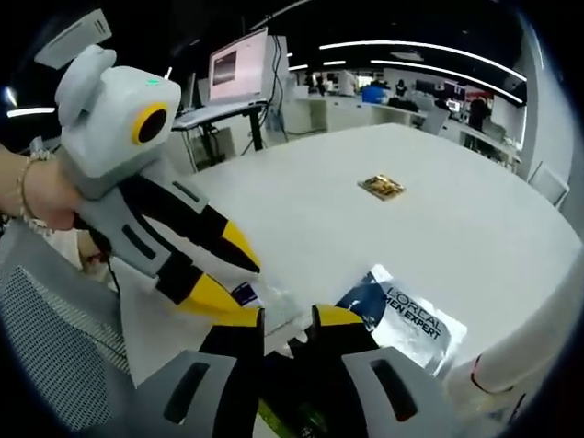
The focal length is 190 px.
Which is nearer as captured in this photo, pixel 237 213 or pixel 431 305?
pixel 431 305

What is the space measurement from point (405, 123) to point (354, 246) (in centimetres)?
260.8

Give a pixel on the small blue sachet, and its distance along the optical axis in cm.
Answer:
(245, 293), 16.3 cm

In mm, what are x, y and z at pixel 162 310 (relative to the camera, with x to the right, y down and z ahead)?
(-128, 91, 146)

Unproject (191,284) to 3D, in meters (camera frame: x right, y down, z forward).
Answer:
(-0.061, 0.040, 0.103)

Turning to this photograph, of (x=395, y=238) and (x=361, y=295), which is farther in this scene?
(x=395, y=238)

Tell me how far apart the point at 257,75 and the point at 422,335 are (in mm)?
641

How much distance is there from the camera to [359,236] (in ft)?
0.70

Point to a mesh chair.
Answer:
[52, 340]

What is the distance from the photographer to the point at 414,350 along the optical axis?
0.10 metres

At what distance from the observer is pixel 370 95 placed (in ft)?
6.74

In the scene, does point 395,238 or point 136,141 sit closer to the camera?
point 136,141

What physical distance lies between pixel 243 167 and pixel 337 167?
202 millimetres

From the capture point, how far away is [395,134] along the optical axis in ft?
2.06

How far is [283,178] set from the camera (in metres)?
0.35

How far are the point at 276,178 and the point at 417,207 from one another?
0.812ft

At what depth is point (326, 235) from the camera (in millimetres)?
220

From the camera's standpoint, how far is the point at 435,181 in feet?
1.03

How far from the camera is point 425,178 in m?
0.32
